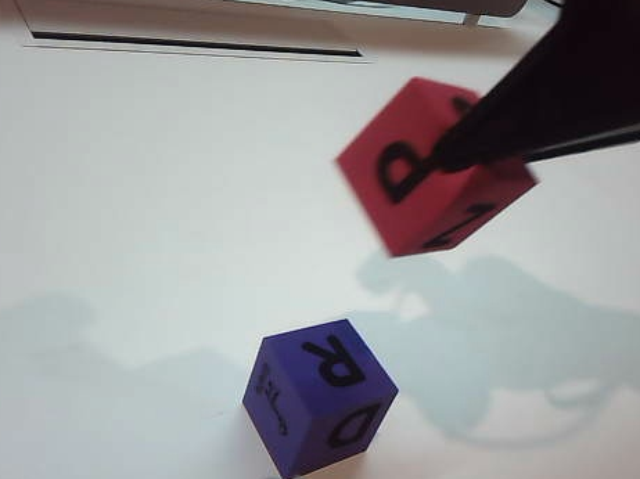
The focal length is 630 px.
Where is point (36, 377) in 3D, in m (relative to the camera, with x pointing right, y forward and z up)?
(-0.140, 0.318, -0.069)

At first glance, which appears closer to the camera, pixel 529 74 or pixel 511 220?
pixel 529 74

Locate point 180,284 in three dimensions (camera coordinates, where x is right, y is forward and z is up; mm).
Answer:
(-87, 396, -28)

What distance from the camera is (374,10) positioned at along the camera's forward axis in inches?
38.86

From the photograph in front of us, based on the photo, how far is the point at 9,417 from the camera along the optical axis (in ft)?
0.977

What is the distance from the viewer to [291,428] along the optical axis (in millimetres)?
294

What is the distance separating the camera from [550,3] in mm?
1427

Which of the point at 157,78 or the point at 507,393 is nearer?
the point at 507,393

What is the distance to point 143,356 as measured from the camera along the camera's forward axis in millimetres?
345

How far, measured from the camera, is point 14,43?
1.901 ft

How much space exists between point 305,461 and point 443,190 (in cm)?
15.1

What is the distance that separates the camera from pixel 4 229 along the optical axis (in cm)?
39.3

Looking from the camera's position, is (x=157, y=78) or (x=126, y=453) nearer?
(x=126, y=453)

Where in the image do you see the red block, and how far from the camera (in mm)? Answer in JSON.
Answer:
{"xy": [424, 177], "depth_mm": 249}

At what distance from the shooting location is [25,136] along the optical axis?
1.558 feet

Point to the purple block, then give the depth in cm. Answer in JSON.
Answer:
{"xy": [317, 399], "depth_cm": 28.6}

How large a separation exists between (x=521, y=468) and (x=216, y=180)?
301mm

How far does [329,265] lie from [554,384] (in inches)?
6.88

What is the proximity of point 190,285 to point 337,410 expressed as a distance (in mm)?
152
